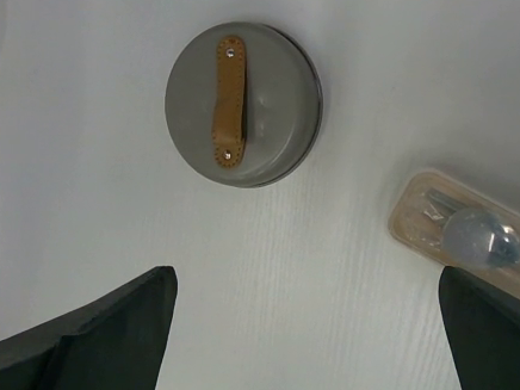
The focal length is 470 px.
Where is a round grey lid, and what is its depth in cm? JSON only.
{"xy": [284, 98], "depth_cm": 29.0}
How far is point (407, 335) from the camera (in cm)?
31.1
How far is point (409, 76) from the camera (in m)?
0.287
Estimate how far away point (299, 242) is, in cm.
32.5
